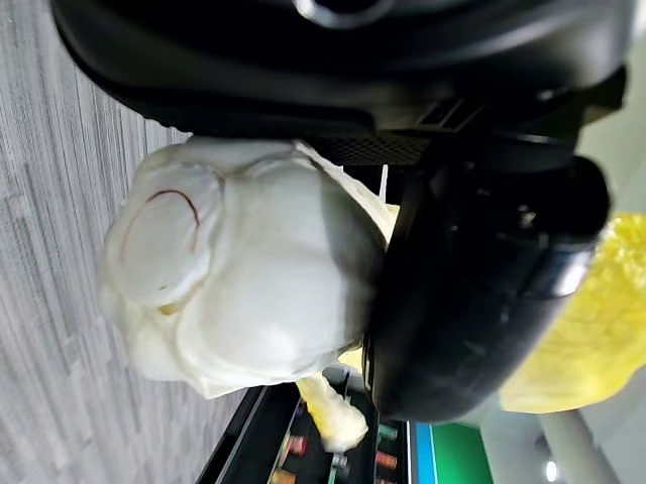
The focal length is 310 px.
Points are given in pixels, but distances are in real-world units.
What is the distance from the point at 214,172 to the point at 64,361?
1.219 metres

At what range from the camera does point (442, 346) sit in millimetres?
67

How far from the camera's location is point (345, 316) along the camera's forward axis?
80mm

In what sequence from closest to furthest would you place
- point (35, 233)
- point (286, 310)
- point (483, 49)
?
1. point (483, 49)
2. point (286, 310)
3. point (35, 233)

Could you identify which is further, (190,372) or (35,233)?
(35,233)

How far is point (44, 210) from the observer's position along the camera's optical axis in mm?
774

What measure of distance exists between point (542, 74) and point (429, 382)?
2.56 inches

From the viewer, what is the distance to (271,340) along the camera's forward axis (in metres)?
0.076

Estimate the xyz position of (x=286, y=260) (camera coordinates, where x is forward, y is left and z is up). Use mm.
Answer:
(75, 13, -1)

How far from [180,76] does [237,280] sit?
44mm

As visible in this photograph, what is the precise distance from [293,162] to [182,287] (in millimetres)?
42

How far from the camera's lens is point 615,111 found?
0.203 ft

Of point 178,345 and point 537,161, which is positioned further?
point 178,345

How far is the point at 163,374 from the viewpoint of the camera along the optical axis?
82 mm

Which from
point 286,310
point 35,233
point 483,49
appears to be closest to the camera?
point 483,49

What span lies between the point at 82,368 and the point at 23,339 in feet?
0.854

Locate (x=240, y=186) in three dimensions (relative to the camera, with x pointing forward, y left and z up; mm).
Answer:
(77, 25, 18)

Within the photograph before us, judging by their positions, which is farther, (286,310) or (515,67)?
(286,310)

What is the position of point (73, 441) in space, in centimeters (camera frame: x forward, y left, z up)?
(101.2, 89.6, -62.0)

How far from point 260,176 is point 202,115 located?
0.018m

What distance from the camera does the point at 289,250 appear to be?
2.96 inches

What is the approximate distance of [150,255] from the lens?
0.077m

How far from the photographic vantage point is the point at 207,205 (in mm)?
76
